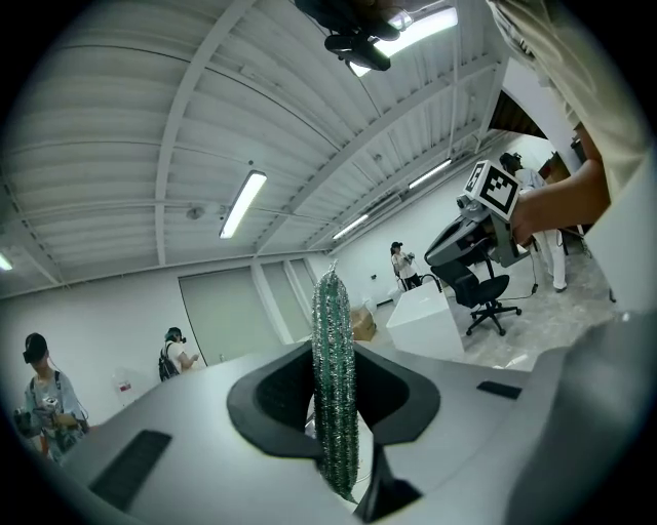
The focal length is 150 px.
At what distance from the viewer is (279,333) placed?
310.3 centimetres

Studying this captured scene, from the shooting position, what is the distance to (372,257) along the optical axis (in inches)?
200.56

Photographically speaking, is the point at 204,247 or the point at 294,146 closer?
the point at 294,146

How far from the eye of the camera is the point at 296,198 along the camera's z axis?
94.29 inches

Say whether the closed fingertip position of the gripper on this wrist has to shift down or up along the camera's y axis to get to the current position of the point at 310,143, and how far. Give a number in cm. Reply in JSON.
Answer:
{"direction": "up", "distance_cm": 149.9}

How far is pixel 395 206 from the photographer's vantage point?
410.1cm

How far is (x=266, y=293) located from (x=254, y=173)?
101.15 inches

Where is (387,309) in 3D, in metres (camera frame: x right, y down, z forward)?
(1.792, 1.305, 4.511)

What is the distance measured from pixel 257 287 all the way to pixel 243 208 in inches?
82.38

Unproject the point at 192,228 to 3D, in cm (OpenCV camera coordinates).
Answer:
(-194.4, -55.0, 178.9)

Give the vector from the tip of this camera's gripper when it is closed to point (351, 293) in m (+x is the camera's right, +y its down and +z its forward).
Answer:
(0.811, 0.925, 5.383)

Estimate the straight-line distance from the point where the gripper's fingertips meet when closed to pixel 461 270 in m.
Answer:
1.92

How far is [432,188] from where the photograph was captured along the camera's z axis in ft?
12.00

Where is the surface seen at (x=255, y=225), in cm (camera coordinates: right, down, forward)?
(-129.8, -73.4, 257.0)

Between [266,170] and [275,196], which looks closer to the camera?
[266,170]

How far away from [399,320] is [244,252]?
9.987ft

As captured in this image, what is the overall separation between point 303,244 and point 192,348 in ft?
11.65

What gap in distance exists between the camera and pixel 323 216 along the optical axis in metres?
3.51

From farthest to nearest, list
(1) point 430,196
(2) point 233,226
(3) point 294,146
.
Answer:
(1) point 430,196 → (2) point 233,226 → (3) point 294,146

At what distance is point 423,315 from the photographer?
1.50m

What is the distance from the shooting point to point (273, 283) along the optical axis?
3610 mm

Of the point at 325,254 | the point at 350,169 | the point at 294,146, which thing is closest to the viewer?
the point at 294,146

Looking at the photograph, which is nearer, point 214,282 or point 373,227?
point 214,282

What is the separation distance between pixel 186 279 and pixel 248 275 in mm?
1304

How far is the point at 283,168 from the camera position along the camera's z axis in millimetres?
1751

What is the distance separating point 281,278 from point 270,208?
1948 millimetres

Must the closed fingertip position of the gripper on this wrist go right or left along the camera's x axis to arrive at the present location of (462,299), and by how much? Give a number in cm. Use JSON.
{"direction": "right", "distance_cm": 154.9}
